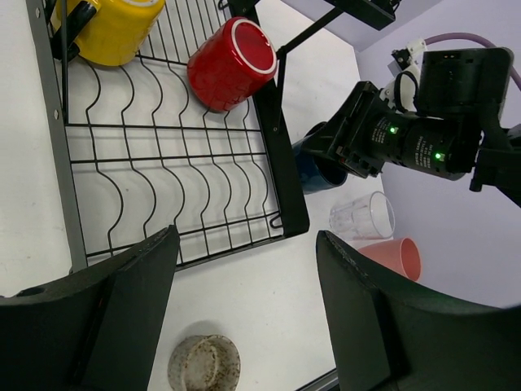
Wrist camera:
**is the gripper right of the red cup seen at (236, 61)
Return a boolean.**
true

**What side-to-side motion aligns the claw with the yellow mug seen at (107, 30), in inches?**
left by 5 inches

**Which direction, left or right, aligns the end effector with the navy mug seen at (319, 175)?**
right

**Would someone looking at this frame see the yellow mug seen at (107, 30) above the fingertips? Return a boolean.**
true

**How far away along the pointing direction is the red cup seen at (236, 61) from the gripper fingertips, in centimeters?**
26 centimeters

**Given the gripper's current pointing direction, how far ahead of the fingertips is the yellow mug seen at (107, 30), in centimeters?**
22 centimeters

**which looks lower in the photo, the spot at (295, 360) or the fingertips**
the spot at (295, 360)

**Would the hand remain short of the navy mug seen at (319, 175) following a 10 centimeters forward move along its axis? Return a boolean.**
true

